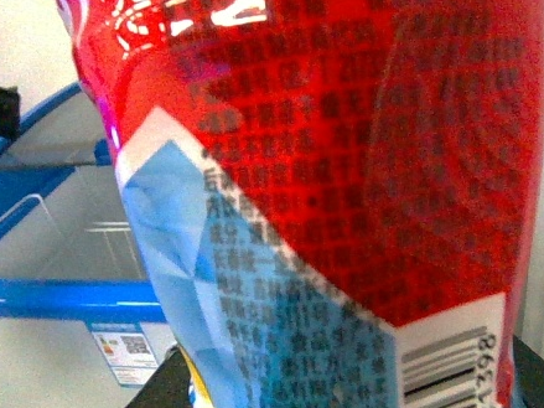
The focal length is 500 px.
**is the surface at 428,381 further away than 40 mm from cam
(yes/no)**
yes

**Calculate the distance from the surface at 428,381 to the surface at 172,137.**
about 45 mm

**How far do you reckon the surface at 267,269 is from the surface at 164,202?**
about 15 mm

